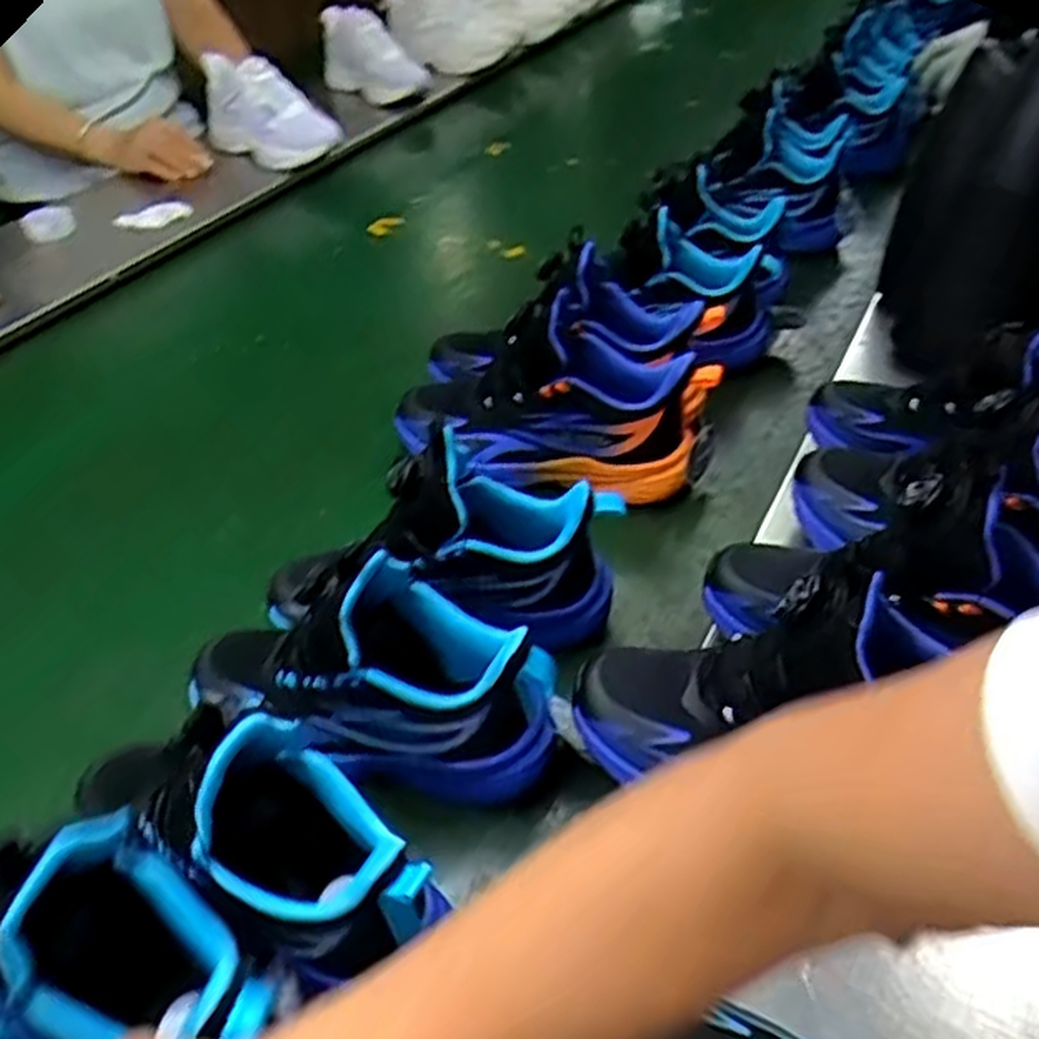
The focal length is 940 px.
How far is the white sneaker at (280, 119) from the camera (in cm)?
129.8
